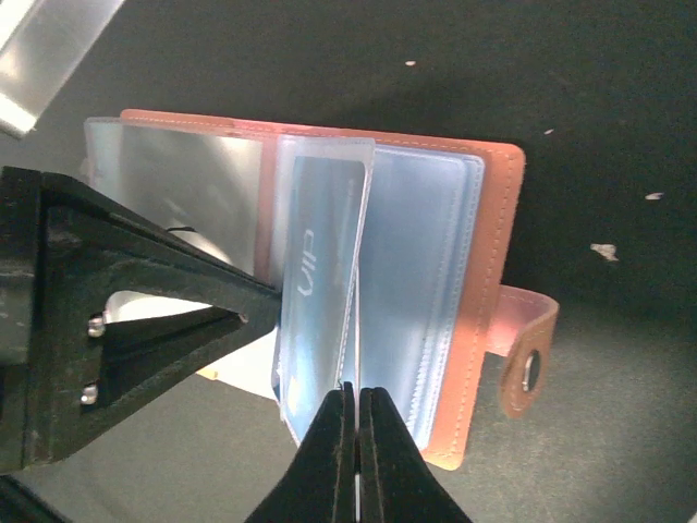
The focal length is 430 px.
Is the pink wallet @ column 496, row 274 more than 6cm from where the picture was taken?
yes

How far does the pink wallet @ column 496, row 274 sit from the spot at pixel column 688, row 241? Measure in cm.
4.8cm

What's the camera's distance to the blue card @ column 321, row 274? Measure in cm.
12.7cm

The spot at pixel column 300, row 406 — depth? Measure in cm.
13.8cm

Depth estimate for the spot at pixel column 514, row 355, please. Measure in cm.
8.7cm

